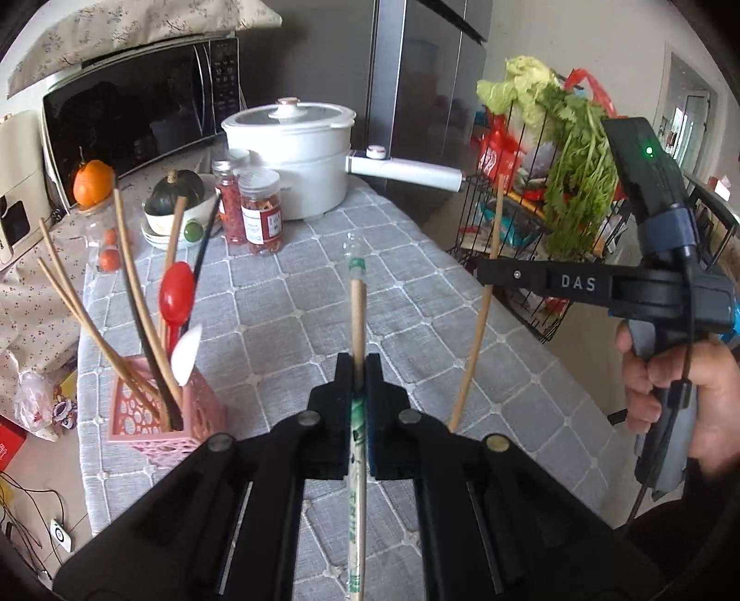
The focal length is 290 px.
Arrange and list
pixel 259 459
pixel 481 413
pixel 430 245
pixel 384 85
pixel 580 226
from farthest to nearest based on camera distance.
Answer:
pixel 384 85 > pixel 430 245 > pixel 580 226 > pixel 481 413 > pixel 259 459

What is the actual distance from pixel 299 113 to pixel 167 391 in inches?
17.50

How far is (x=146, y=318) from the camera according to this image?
142 millimetres

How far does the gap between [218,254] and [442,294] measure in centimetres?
34.5

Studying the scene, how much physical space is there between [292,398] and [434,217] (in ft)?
3.322

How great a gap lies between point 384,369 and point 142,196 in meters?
0.575

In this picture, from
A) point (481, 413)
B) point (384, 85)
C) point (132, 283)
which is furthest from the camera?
point (384, 85)

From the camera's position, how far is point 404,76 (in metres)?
0.487

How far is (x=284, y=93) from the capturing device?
0.649 m

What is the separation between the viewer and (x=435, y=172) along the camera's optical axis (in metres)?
0.446

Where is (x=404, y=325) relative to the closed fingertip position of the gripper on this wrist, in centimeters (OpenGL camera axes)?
(5.8, -0.8, -21.3)

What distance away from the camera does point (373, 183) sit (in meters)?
0.682

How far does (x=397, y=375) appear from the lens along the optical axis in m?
0.296

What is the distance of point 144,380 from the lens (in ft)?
0.582

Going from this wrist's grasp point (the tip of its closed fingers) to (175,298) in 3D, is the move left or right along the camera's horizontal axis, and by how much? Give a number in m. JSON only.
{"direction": "left", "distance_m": 0.119}

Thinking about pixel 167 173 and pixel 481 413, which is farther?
pixel 167 173

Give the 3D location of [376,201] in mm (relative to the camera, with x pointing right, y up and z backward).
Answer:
(38, 179, -551)

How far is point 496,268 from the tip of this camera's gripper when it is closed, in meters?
0.120

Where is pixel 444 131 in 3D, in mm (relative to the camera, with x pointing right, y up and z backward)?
(301, 551, -839)

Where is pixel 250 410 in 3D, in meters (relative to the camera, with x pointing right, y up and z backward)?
(-0.107, -0.120, -0.253)

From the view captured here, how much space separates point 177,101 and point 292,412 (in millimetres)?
614

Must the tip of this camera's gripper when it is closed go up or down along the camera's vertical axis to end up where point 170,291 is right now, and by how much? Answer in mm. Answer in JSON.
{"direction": "up", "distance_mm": 34}

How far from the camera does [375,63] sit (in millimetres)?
476

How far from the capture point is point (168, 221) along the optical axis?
36.0 centimetres

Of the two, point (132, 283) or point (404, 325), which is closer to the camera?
point (132, 283)

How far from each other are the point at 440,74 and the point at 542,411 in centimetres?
83.7

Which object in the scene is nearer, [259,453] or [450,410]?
[259,453]
